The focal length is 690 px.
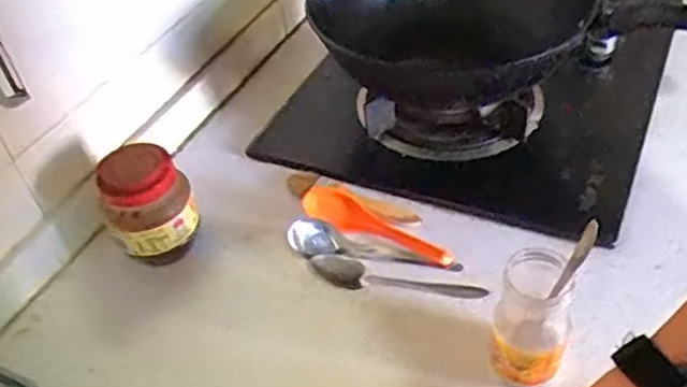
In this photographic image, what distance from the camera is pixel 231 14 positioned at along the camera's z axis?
2.908 ft

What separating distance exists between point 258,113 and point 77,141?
26.2cm

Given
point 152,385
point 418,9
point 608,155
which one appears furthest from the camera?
point 418,9

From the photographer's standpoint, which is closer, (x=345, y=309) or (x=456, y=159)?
(x=345, y=309)

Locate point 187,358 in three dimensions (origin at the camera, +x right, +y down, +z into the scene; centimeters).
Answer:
(-14.2, 15.1, 63.5)

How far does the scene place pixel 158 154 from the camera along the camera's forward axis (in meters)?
0.67

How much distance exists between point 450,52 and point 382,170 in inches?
7.01

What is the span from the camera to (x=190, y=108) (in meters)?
0.87

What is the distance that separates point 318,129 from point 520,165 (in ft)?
0.85

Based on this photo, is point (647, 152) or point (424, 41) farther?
point (424, 41)

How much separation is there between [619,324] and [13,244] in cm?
58.2

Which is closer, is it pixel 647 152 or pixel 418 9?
pixel 647 152

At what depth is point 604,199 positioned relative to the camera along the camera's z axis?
0.72 m

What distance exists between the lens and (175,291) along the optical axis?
2.275 feet

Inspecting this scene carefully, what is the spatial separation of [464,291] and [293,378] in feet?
0.59

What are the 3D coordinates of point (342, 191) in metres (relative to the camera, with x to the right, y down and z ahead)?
(0.000, -0.002, 0.743)

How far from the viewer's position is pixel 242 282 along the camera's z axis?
0.70 m

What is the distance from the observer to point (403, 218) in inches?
28.19

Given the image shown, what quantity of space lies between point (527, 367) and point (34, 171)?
0.51m

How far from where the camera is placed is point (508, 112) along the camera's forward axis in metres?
0.78

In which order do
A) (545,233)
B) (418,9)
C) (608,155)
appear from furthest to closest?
1. (418,9)
2. (608,155)
3. (545,233)

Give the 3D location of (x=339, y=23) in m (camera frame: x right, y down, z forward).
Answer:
(-0.004, -0.195, 0.800)

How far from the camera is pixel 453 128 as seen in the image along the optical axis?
2.610 feet
